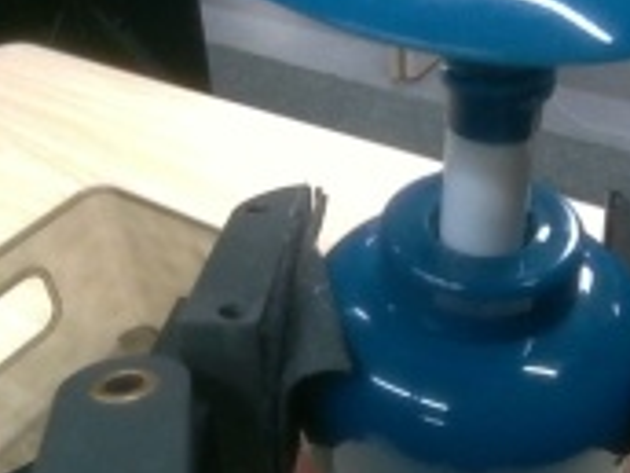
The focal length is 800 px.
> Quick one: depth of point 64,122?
About 525 mm.
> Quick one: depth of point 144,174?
About 468 mm.
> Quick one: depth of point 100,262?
About 333 mm.
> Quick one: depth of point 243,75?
About 2078 mm.
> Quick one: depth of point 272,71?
About 2073 mm.
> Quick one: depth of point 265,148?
About 481 mm.
